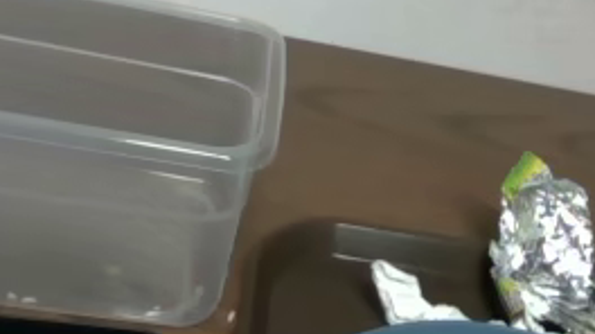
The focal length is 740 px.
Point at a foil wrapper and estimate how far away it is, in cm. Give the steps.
Pixel: (546, 276)
Endpoints: (493, 267), (593, 238)
Apparent size = √((593 - 493)² + (267 - 238)²) = 104 px
True size ≈ 5.3 cm
Depth = focal length · true size / apparent size = 740 · 5.3 / 104 = 37.7 cm
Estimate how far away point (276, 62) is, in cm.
33.6
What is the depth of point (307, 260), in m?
0.379
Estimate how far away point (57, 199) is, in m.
0.276
